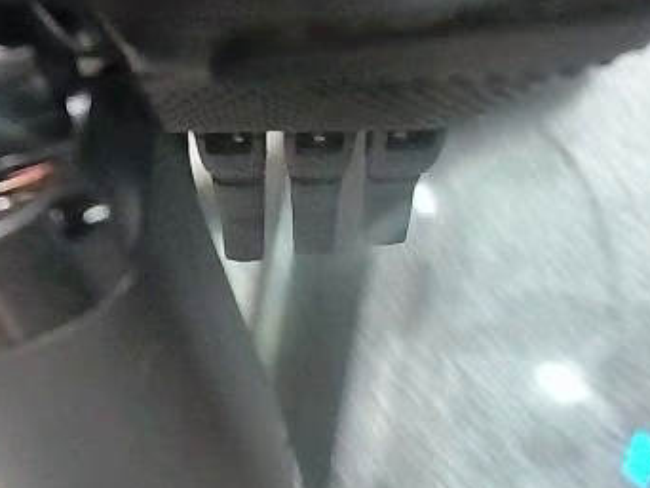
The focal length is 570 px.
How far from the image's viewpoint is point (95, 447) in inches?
2.62

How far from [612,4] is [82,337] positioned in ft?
0.201

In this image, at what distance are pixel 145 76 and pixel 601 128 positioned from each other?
231 mm

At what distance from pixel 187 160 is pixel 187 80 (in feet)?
0.047

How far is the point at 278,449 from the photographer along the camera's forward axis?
0.091m

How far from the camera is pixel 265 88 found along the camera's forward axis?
0.064 metres

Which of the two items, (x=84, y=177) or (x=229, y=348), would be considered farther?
(x=229, y=348)

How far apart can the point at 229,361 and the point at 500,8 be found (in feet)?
0.169

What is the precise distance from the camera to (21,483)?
6.8cm

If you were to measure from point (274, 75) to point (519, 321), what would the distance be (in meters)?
0.225

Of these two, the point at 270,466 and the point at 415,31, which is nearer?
the point at 415,31

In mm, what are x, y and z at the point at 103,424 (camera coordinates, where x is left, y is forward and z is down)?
(27, 65, 22)

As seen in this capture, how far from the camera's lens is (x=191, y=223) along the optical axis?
0.071 meters

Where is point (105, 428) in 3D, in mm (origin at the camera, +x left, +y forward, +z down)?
(27, 66, 22)

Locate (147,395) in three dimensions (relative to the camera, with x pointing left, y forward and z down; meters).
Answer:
(0.022, 0.066, 0.018)

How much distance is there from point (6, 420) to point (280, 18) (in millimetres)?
53

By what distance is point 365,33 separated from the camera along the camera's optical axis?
0.057 meters

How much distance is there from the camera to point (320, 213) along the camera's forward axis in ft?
0.412

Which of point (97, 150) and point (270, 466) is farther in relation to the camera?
point (270, 466)

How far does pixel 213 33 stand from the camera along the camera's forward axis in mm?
55

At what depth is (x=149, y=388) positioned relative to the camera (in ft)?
0.216
